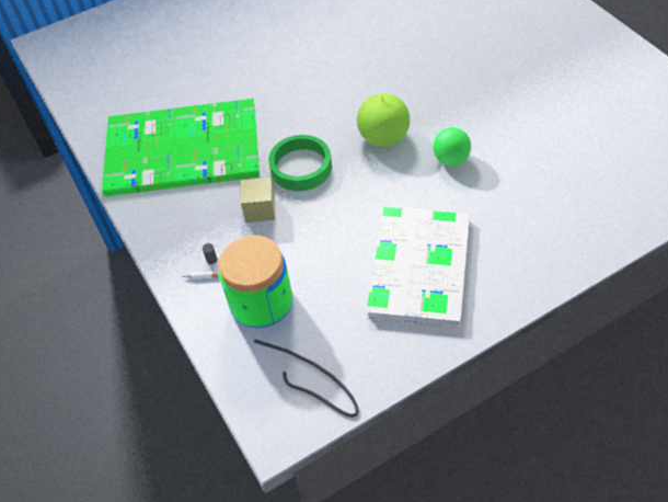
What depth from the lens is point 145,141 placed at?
49.07 inches

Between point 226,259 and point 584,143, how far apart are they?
22.54 inches

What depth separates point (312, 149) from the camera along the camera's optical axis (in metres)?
1.226

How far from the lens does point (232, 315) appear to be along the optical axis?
104.4 cm

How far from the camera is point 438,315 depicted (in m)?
1.016

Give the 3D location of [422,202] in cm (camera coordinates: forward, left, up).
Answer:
(115.1, -12.6, 7.0)

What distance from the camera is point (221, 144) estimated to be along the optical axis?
4.040ft

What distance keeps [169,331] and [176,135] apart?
26.11 inches

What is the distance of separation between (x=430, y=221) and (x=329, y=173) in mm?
180

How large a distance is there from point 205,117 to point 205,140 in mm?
51

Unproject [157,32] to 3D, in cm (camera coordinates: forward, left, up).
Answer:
(143.1, 31.3, 38.6)

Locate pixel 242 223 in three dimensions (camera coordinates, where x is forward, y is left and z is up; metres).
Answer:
(1.152, 0.131, 0.040)

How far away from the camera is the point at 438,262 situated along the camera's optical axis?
1065 mm

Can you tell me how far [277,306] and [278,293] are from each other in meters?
0.024

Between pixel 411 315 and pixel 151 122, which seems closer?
pixel 411 315

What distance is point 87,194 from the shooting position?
1782 millimetres

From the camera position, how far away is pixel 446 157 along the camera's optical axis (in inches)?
45.44

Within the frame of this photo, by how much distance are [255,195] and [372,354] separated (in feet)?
0.936

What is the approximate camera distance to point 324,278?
108.3 centimetres
